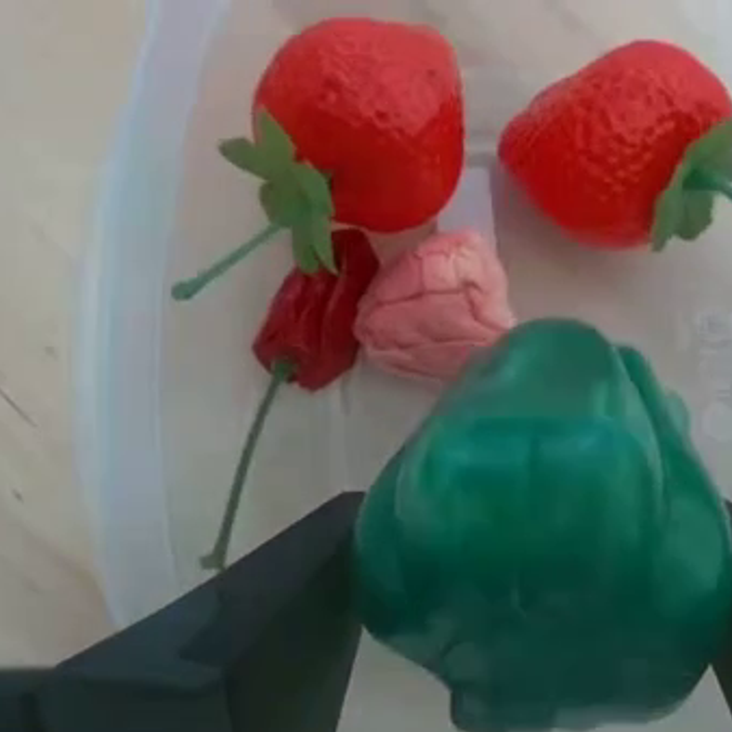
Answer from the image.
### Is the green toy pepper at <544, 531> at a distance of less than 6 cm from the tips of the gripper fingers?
Yes.

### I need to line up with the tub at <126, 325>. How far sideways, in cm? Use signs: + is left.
7.9

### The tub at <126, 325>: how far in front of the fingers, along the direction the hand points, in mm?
40

